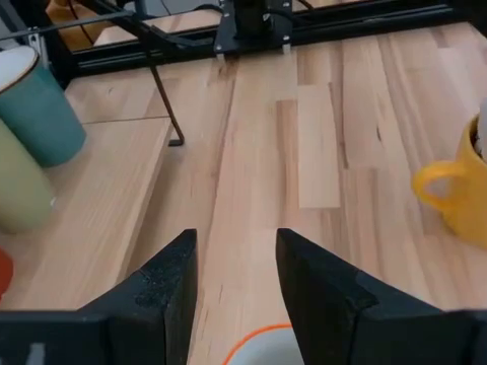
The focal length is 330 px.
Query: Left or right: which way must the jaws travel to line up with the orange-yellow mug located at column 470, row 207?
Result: right
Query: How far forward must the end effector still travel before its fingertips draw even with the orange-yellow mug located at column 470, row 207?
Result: about 0.138 metres
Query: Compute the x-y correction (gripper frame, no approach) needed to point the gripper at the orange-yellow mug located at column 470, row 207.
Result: 0.193 metres to the right / 0.050 metres down
